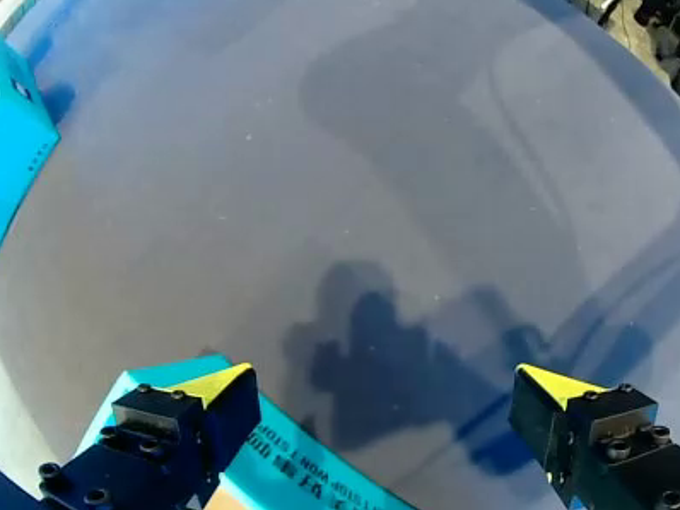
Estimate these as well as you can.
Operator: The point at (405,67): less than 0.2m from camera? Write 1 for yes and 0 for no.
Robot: 0
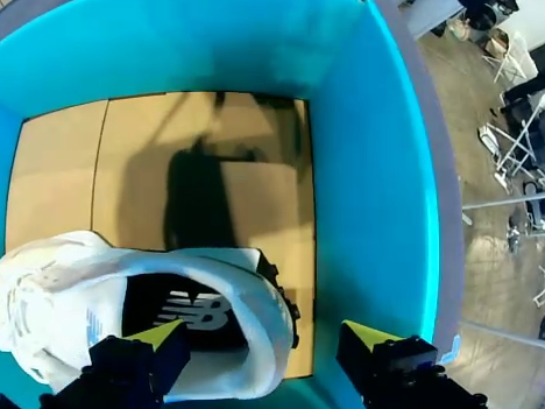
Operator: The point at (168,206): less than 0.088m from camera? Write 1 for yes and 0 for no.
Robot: 0
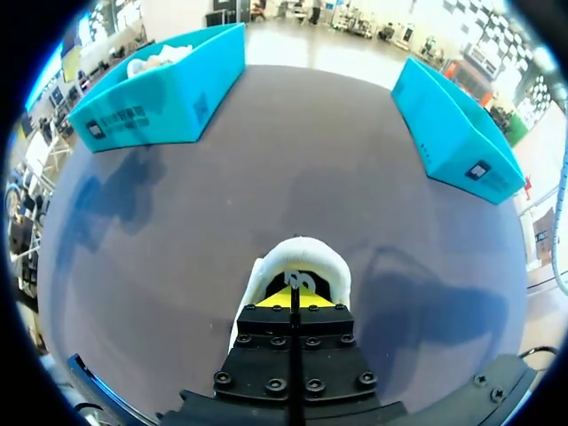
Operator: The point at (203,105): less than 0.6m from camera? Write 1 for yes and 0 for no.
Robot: 1
